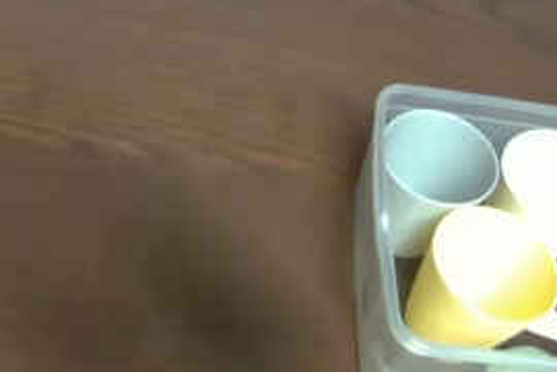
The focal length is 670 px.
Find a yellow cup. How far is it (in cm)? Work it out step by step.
Pixel: (467, 315)
Opposite edges: (426, 258), (552, 311)
Size in pixels = sqrt((552 - 426)^2 + (311 - 258)^2) = 137 px
Real size ≈ 7.6 cm
Depth = focal length * real size / size in pixels = 670 * 7.6 / 137 = 37.2 cm
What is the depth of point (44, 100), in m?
0.506
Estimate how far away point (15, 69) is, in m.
0.519
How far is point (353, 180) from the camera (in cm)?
51.1
